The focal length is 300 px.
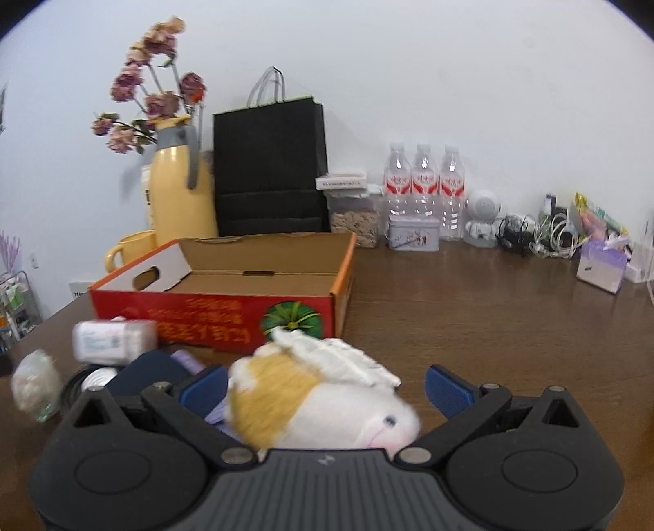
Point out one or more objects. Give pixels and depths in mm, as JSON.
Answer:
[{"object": "yellow-and-white plush toy", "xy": [319, 404], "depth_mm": 157}, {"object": "wooden table", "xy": [470, 311], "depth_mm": 362}, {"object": "red cardboard box", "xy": [229, 323], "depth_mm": 282}]

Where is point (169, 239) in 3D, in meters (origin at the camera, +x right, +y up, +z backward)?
(-0.317, 0.110, -0.545)

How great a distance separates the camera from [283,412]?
5.97 inches

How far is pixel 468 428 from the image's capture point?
6.4cm

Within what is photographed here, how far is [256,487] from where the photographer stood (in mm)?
46

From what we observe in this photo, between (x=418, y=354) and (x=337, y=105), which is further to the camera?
(x=337, y=105)

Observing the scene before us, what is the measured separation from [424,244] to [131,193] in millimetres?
889

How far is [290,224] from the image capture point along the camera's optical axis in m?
0.642

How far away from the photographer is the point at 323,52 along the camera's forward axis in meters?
0.559

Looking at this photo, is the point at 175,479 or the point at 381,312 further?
the point at 381,312

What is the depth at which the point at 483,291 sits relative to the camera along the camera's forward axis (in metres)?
0.412

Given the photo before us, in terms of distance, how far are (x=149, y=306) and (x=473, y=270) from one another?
49.8 centimetres

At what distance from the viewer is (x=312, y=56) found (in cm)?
56.8

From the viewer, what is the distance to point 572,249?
538 mm

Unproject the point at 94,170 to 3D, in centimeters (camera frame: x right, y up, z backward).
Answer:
(-84.1, 44.6, -78.6)

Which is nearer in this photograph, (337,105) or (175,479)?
(175,479)

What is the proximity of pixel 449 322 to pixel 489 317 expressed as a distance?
57mm

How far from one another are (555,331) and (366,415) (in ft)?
0.976
